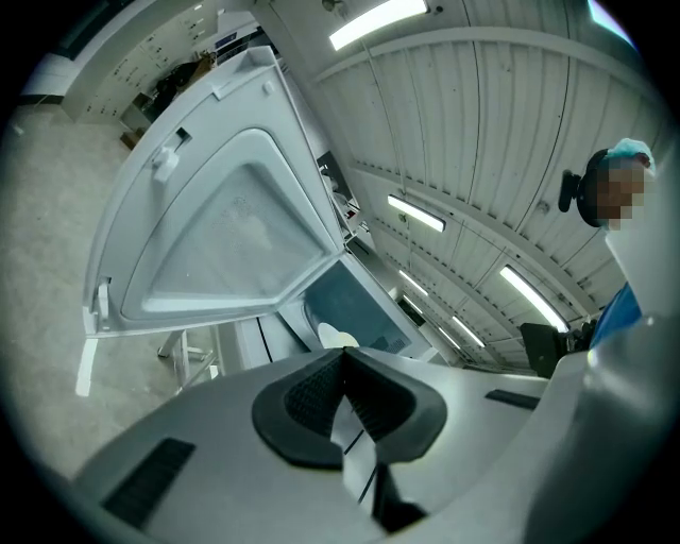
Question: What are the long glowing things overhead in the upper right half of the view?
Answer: Ceiling lights

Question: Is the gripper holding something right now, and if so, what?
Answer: No, nothing

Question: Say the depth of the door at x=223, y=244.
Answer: Around 13 cm.

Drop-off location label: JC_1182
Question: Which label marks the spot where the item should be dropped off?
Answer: JC_1182

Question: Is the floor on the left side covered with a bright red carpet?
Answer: No, it's pale grey

